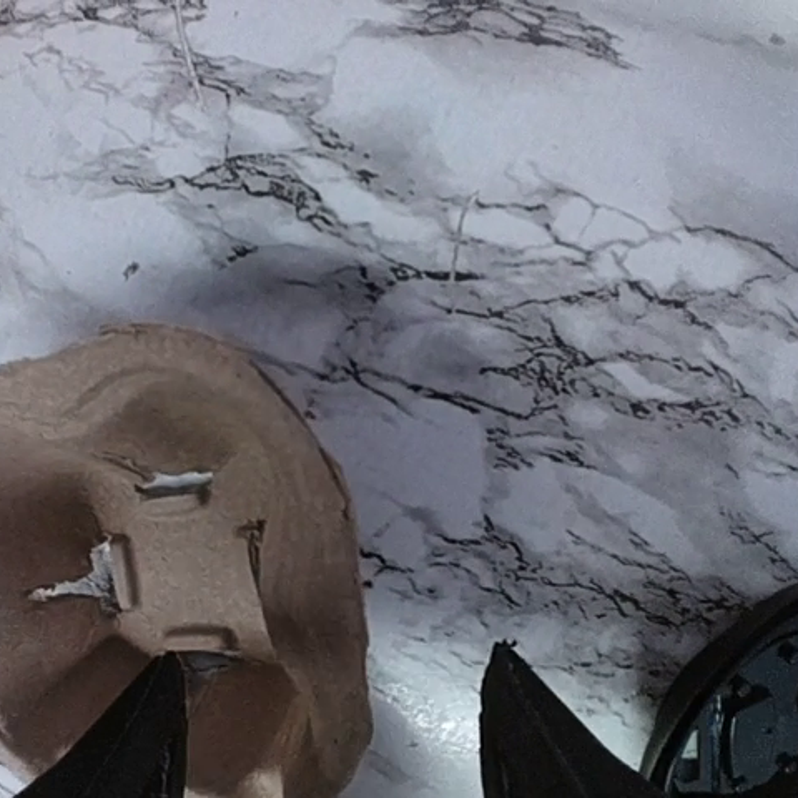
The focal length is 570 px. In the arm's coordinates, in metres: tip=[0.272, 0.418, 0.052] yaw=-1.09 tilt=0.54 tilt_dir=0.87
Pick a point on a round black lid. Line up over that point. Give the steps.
Round black lid: at (767, 715)
Going straight down, the gripper lands at: (333, 684)
Gap right in the image: about 0.110 m
Gap up in the image: about -0.034 m
Image right, in the arm's axes = (cos(yaw), sin(yaw)) = (cos(-1.09), sin(-1.09)) = (0.462, -0.887)
Image up, in the arm's axes = (-sin(yaw), cos(yaw)) = (0.887, 0.462)
Move = gap right * image right + gap up * image up = 0.110 * (0.462, -0.887) + (-0.034) * (0.887, 0.462) = (0.021, -0.113) m
Goal = tip + move = (0.272, 0.418) + (0.021, -0.113) = (0.293, 0.305) m
Length of the move = sqrt(0.021^2 + (-0.113)^2) = 0.115 m
Lined up before moving (within 0.02 m)? 0.115 >= 0.02, so no
